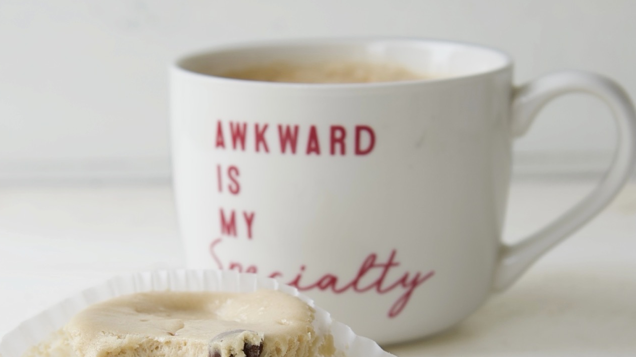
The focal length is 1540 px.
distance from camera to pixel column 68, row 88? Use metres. 0.655 metres
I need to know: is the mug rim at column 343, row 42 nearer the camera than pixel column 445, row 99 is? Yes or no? no
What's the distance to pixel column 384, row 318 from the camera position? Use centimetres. 44.4 centimetres
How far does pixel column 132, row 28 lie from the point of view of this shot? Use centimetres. 64.6 centimetres
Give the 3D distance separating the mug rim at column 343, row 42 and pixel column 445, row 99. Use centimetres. 8.5 centimetres
